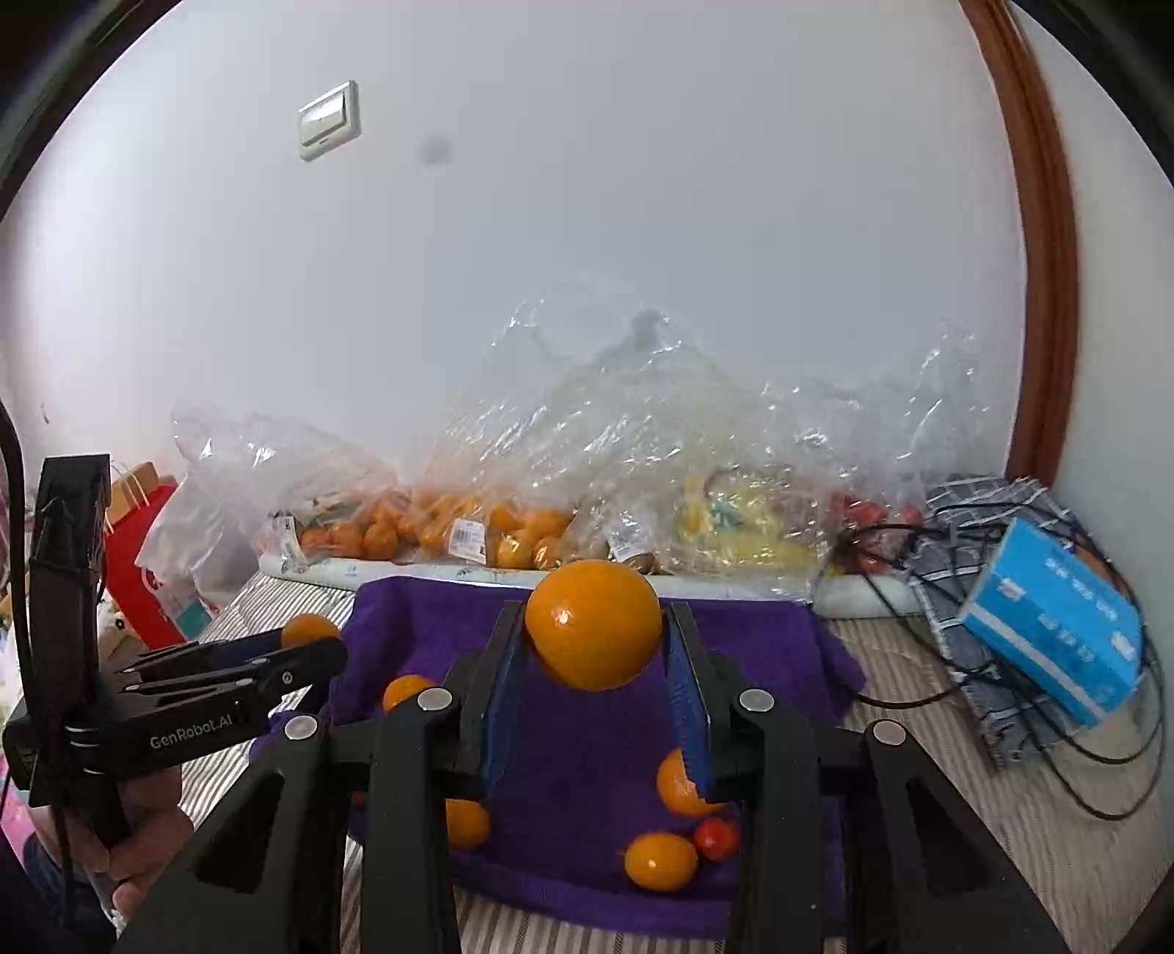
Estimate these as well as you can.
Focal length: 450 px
depth at the small red tomato located at (715,836): 165 mm
the round orange located at (593,617) or the purple towel in front: the round orange
the round orange located at (593,617) real width: 33 mm
